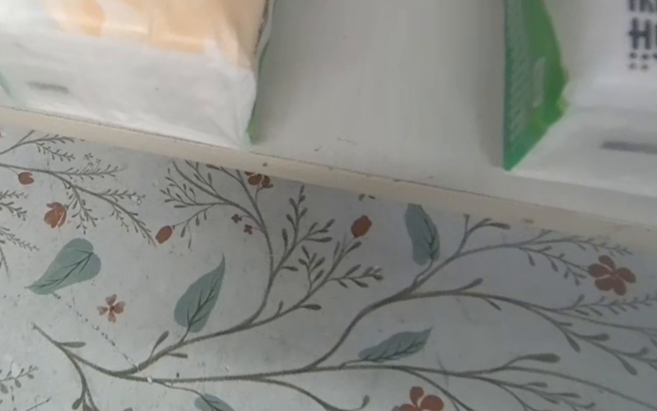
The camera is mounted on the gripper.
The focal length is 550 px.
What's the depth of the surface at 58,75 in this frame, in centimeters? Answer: 15.4
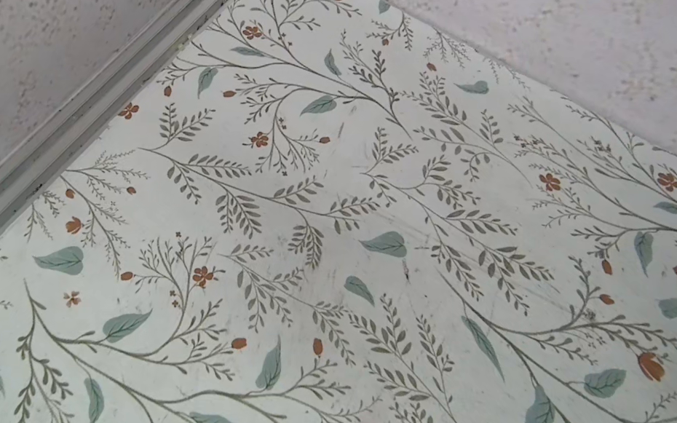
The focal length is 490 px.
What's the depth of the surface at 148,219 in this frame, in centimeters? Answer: 31.8
